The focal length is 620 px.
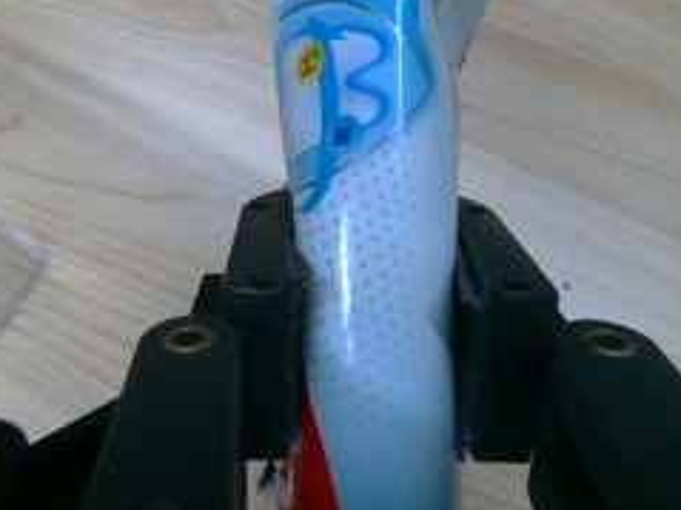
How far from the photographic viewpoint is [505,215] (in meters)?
0.200

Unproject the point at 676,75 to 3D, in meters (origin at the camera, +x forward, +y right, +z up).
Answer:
(0.217, 0.117, 0.063)

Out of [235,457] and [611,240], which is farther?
[611,240]

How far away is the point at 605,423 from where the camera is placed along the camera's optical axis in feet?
0.207

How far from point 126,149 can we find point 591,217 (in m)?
0.153

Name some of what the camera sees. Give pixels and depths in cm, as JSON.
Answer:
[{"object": "tube", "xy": [371, 166], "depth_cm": 8.3}]

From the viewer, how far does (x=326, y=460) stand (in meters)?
0.085

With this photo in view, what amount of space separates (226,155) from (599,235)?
12.3 cm

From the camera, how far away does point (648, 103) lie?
0.700 ft

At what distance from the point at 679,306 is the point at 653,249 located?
0.062ft

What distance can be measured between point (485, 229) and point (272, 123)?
12.5 cm

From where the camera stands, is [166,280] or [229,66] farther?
[229,66]

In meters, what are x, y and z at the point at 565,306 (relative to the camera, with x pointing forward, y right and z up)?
(0.193, 0.068, -0.015)

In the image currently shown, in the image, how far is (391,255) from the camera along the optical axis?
3.30 inches

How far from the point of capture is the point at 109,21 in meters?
0.213

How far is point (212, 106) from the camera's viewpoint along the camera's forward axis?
0.675ft

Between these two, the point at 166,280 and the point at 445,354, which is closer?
the point at 445,354

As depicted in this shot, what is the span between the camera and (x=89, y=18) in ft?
0.700
